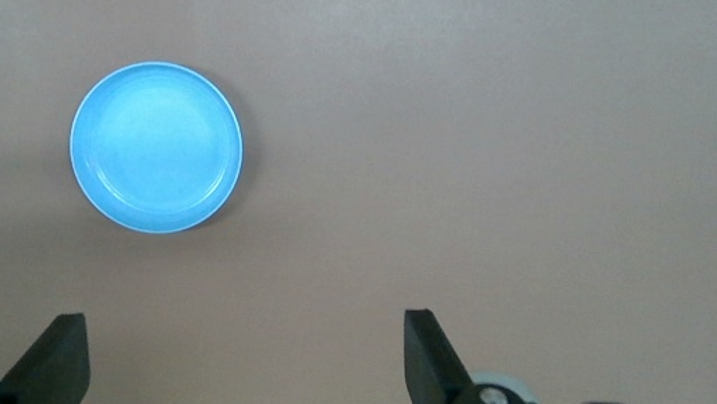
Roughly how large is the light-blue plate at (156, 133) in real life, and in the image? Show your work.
True size ≈ 19.8 cm
Opposite edges: (70, 148), (241, 148)
Size in the image = 241 - 70 = 171 px
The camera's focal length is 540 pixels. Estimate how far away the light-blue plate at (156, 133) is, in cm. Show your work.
Distance from the camera = focal length × true size / size in the image = 540 × 19.8 / 171 = 62.5 cm
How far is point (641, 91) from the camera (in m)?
0.624
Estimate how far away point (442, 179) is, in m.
0.638
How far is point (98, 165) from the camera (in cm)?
63.0
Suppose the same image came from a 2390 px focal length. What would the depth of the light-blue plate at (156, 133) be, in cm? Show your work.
Distance from the camera = focal length × true size / size in the image = 2390 × 19.8 / 171 = 276.7 cm
